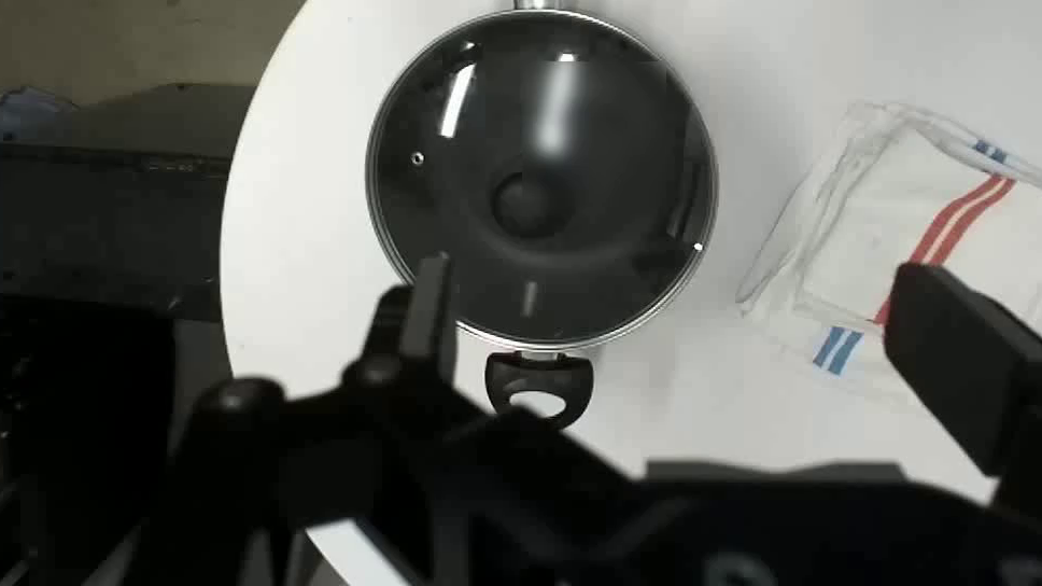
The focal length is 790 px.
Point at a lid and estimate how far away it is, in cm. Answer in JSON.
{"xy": [541, 169], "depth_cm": 49.7}
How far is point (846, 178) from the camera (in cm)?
58.7
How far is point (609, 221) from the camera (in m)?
0.63
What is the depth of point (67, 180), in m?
1.08
